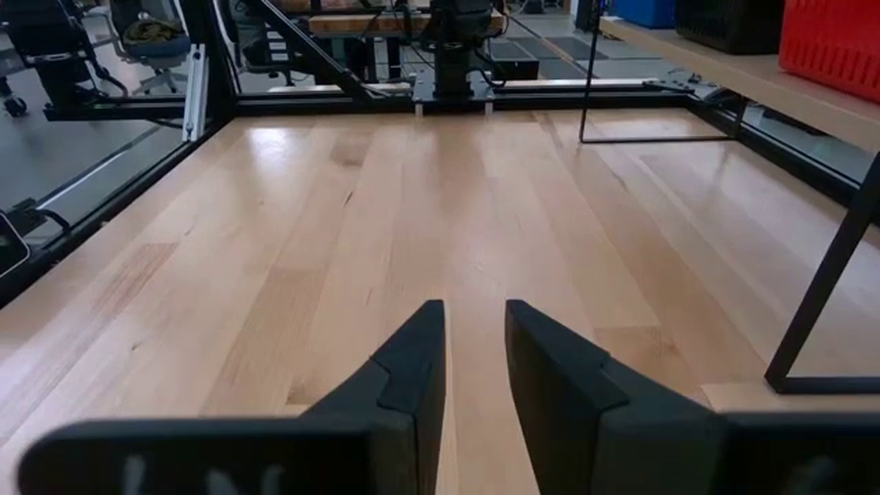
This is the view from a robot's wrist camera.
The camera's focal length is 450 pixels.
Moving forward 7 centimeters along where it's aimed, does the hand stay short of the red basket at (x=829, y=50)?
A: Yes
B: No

A: Yes

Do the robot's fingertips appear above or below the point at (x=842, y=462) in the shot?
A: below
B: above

B: above

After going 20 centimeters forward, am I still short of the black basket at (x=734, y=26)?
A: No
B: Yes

B: Yes

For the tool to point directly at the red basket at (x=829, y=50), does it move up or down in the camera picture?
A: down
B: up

B: up

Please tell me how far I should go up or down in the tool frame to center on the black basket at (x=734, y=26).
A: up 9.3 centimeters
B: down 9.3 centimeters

A: up 9.3 centimeters

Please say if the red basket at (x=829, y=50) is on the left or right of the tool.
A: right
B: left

A: right

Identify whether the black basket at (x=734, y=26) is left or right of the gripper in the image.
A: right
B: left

A: right

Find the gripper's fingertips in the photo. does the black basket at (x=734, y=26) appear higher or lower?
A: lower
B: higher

B: higher

